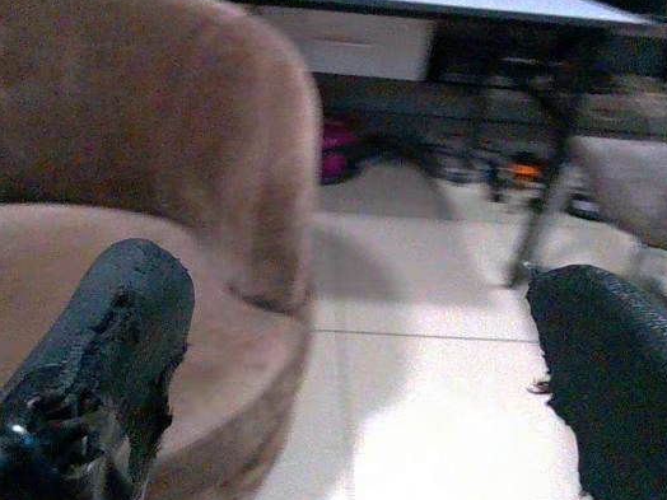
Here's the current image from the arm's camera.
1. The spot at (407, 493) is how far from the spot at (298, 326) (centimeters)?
~41.0 cm
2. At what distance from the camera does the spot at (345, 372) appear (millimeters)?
~1146 mm
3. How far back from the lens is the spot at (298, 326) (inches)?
~29.5 in
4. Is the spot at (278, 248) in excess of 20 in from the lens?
Yes
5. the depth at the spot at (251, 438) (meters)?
~0.672 m
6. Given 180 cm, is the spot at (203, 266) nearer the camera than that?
Yes
